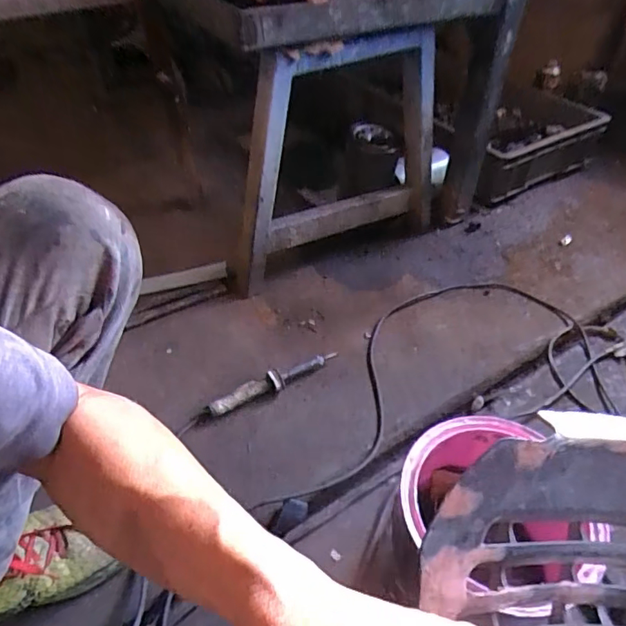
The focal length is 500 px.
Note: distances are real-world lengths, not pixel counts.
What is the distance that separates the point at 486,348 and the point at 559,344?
0.12 meters

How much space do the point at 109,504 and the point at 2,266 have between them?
0.17 m

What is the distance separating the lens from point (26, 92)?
1.38 meters

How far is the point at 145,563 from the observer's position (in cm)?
26.5

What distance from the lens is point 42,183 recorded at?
13.57 inches

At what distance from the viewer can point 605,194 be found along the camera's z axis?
110.4 cm

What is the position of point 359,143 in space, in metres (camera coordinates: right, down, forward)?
(0.085, -0.308, 0.901)

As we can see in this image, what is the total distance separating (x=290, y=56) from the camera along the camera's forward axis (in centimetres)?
67.0

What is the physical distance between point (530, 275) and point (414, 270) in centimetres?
20.7

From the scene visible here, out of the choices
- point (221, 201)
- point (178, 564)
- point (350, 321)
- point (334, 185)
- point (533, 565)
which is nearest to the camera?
point (178, 564)

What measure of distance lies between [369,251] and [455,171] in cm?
24.5

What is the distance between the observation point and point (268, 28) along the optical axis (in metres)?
0.63

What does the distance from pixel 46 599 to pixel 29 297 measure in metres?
0.35

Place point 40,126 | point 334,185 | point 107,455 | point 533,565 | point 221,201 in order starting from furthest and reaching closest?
point 40,126
point 221,201
point 334,185
point 533,565
point 107,455

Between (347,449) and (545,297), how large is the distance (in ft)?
1.51

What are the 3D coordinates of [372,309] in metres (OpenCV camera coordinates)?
(0.102, -0.006, 0.847)

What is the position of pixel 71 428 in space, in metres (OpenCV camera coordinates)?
(-0.143, 0.069, 0.295)

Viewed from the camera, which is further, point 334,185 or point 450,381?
point 334,185

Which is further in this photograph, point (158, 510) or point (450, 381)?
point (450, 381)

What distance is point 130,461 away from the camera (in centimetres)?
27.2

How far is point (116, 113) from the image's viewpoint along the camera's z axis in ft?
4.20

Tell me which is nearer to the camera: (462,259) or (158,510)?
(158,510)

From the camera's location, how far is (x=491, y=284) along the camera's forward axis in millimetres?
890
